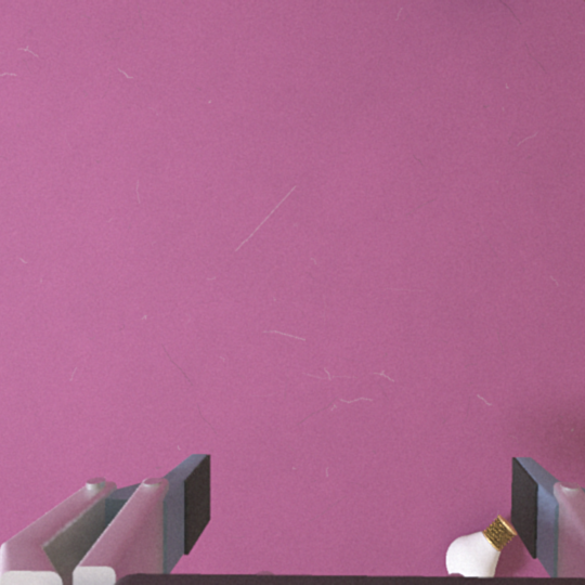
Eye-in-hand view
Measured at the fingertips, my distance to the bulb is 14.8 centimeters.
The remaining forward travel before the fingers are even with pixel <546, 342> is 13.0 centimeters.
Relative to the end effector, pixel <78, 349> falls on the left.
Pixel <78, 349> lies ahead of the gripper tips, along the gripper axis, by 13.6 centimeters.
Horizontally, pixel <546, 342> is offset from the gripper to the right.
